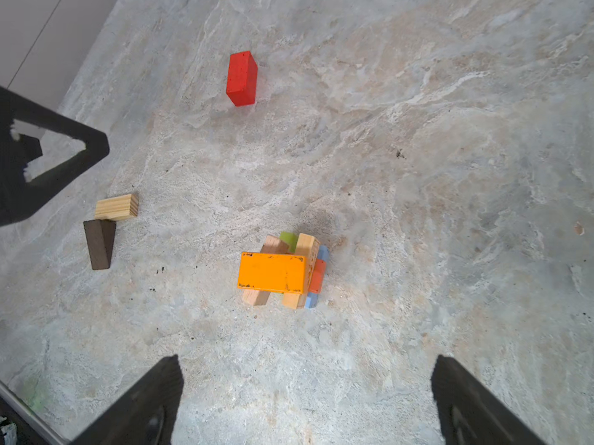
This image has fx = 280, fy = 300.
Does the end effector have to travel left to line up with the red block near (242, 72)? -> Yes.
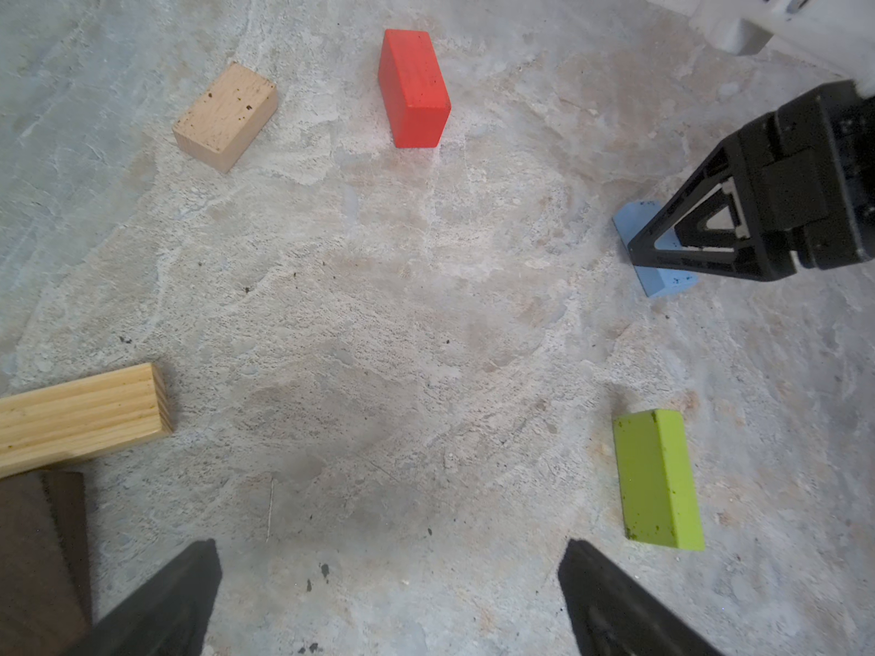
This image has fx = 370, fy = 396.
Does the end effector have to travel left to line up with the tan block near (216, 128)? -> Yes.
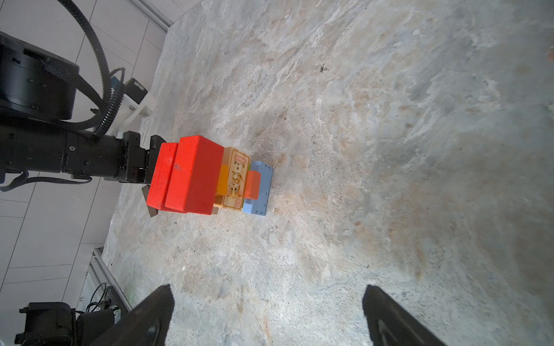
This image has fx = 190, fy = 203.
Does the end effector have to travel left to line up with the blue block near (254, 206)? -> Yes.
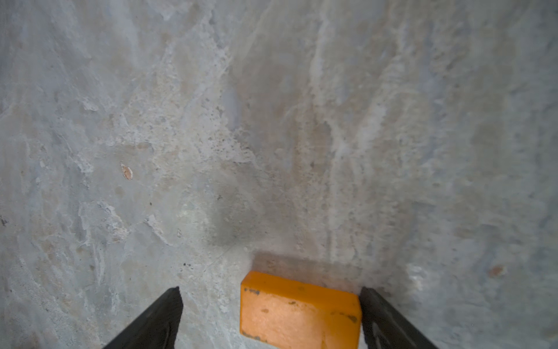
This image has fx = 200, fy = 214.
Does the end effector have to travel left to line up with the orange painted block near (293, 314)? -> No.
